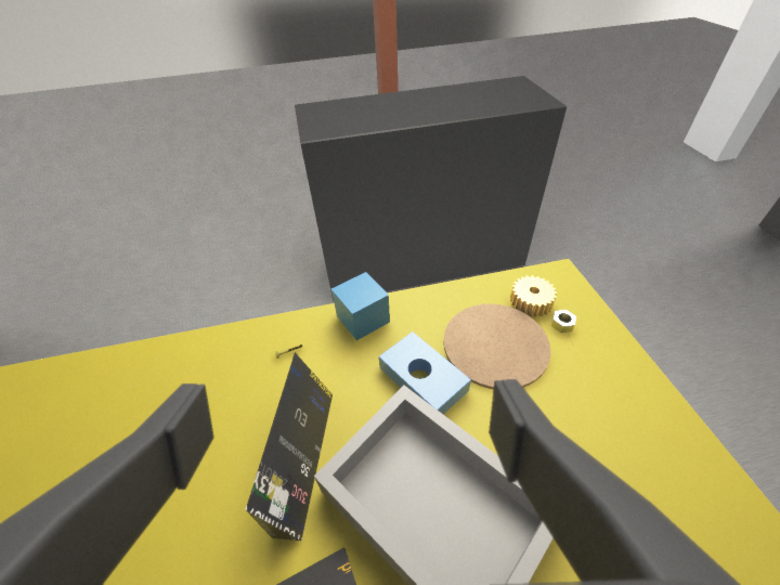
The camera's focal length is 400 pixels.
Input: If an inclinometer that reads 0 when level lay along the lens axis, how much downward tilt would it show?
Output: 46°
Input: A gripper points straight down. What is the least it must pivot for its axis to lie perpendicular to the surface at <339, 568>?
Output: 44°
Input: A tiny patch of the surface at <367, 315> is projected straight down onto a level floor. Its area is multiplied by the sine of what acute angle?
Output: 0°
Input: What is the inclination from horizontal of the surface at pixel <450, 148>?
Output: 90°
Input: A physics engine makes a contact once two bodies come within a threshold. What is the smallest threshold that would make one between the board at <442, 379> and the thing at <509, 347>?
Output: 0.3 in
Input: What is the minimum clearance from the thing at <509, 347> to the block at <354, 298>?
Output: 2.2 in
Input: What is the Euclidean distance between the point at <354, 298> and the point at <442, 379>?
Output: 4.3 in
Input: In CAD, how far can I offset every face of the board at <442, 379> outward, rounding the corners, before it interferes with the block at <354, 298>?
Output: 1.3 in
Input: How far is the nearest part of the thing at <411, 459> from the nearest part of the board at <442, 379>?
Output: 0.2 in
